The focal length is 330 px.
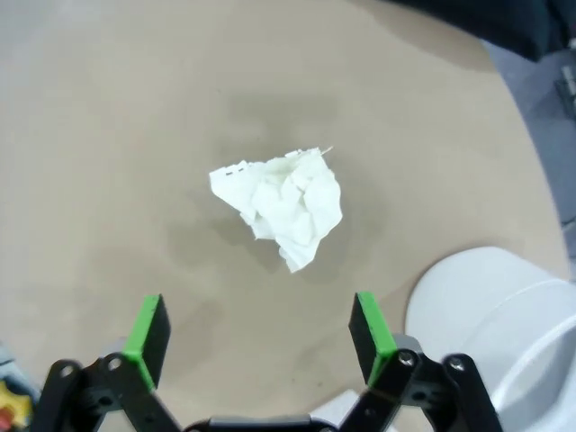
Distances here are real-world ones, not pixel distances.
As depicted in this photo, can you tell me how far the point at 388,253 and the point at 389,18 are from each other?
19.0cm

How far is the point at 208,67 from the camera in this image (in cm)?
21.4

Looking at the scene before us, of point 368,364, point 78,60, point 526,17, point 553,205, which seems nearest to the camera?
point 368,364

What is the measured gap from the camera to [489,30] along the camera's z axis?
0.660 ft

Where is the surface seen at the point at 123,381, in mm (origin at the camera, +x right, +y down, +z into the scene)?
(-49, 46, 80)

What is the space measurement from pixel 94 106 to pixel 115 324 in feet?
0.616

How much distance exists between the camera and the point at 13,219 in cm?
22.7

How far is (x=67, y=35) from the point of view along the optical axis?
0.640 ft

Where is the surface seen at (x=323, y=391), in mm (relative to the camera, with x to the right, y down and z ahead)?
(34, 162, 288)

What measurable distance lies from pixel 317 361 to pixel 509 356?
17.4 centimetres

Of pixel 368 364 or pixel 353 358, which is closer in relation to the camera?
pixel 368 364

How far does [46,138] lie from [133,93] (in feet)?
0.298

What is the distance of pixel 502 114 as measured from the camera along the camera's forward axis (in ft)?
0.775

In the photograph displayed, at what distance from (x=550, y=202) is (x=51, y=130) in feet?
1.554

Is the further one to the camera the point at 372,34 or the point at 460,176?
the point at 460,176

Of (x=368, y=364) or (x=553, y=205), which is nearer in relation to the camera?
(x=368, y=364)

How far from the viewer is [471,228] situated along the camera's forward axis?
0.844 feet

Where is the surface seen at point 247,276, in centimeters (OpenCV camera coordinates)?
(-3.3, 4.1, 25.3)

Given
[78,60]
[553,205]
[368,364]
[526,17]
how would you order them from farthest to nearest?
[553,205] → [78,60] → [526,17] → [368,364]

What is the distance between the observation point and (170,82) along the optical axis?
0.704 feet

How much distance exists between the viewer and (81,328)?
257 mm

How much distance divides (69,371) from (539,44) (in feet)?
1.175

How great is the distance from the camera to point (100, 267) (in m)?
0.244
